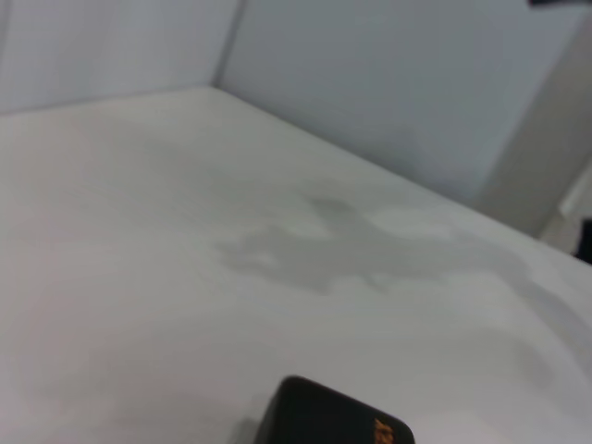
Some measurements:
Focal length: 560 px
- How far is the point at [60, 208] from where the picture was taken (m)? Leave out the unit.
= 0.363
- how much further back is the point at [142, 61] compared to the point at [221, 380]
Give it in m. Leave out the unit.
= 0.325
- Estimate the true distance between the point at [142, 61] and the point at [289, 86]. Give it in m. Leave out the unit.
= 0.222
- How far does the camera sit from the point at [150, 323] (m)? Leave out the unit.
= 0.299
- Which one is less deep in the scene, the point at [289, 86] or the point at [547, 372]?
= point at [547, 372]
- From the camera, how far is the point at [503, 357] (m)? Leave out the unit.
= 0.411
